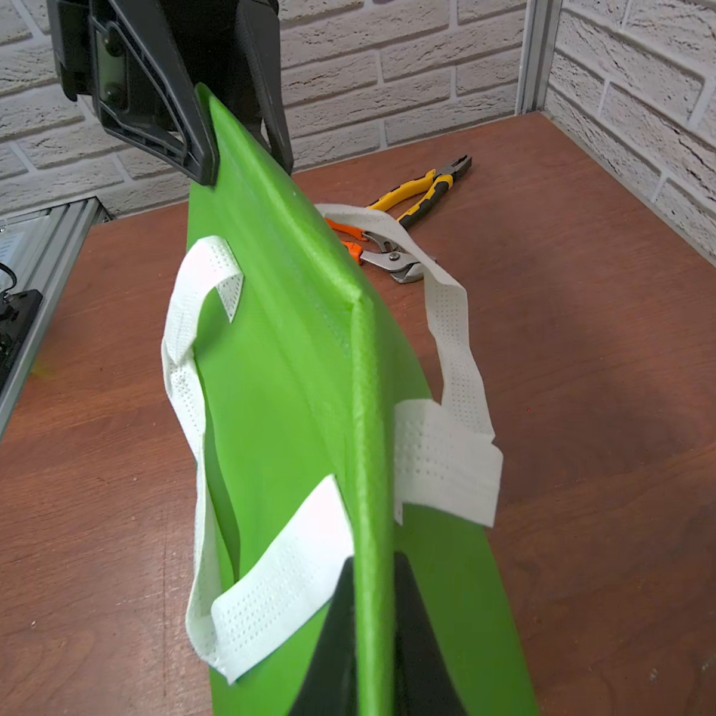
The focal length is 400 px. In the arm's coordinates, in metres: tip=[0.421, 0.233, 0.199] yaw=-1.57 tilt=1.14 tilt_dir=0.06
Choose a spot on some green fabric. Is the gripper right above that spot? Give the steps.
Green fabric: pixel (346, 351)
Going straight down, the gripper lands at: (379, 580)
Gap right in the image ≈ -0.003 m
Gap up in the image ≈ 0.037 m
Image right, in the arm's axes = (cos(yaw), sin(yaw)) = (cos(-1.57), sin(-1.57)) = (0.001, -1.000)
Image up, in the arm's axes = (-sin(yaw), cos(yaw)) = (1.000, 0.001)
Move = gap right × image right + gap up × image up = -0.003 × (0.001, -1.000) + 0.037 × (1.000, 0.001) = (0.037, 0.003) m
New position = tip + move = (0.421, 0.233) + (0.037, 0.003) = (0.458, 0.236) m
Length of the move = √(0.037² + 0.003²) = 0.037 m
Lined up (within 0.02 m)? 0.037 ≥ 0.02, so no
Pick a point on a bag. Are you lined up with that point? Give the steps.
Bag: pixel (351, 473)
Going straight down, the gripper lands at: (379, 580)
Gap right in the image ≈ -0.002 m
Gap up in the image ≈ 0.013 m
Image right, in the arm's axes = (cos(yaw), sin(yaw)) = (cos(-1.57), sin(-1.57)) = (0.001, -1.000)
Image up, in the arm's axes = (-sin(yaw), cos(yaw)) = (1.000, 0.001)
Move = gap right × image right + gap up × image up = -0.002 × (0.001, -1.000) + 0.013 × (1.000, 0.001) = (0.013, 0.002) m
New position = tip + move = (0.421, 0.233) + (0.013, 0.002) = (0.434, 0.235) m
Length of the move = √(0.013² + 0.002²) = 0.013 m
Lined up (within 0.02 m)? 0.013 < 0.02, so yes
